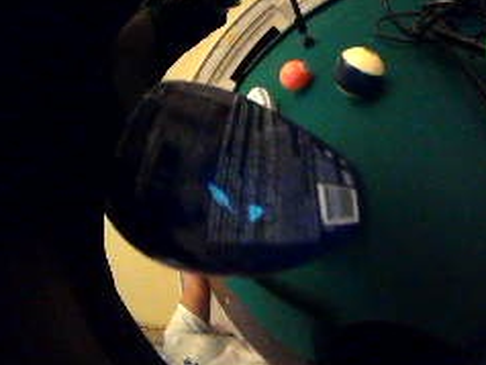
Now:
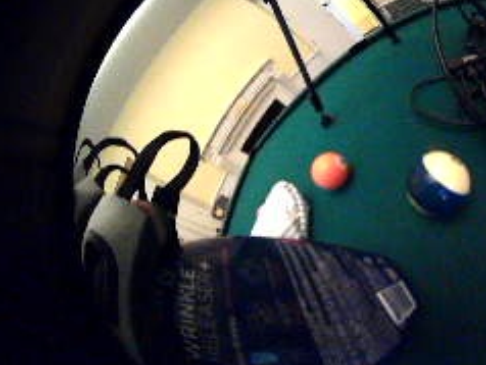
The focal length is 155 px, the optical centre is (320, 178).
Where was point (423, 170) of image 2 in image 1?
[342, 59]
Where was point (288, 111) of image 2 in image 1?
[281, 37]
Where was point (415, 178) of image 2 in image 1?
[336, 66]
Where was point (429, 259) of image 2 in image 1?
[349, 133]
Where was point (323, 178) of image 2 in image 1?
[288, 80]
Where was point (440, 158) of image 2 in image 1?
[358, 51]
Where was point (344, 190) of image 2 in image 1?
[305, 92]
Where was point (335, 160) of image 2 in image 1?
[299, 65]
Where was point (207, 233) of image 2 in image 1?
hidden
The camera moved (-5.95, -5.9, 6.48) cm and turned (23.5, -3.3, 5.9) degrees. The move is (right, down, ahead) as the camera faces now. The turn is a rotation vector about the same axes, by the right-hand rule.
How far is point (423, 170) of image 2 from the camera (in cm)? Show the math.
Match in image 1: (342, 59)
Lens distortion: too large to triangulate
Estimated depth ≈ 11.2 cm
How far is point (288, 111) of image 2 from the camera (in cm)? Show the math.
Match in image 1: (281, 37)
Lens distortion: too large to triangulate
Estimated depth ≈ 103.8 cm
